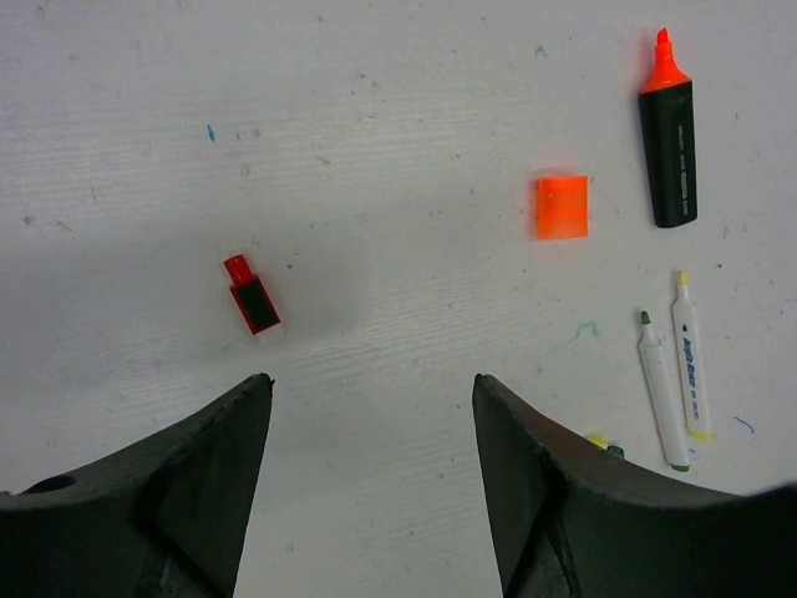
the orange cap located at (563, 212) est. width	2.5 centimetres
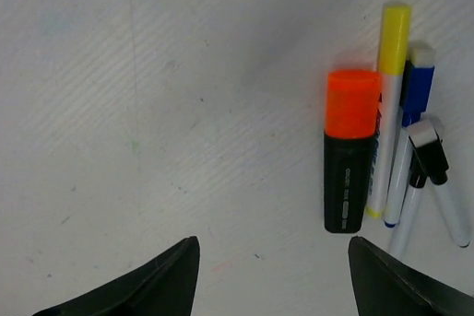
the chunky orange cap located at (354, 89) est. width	2.6 centimetres
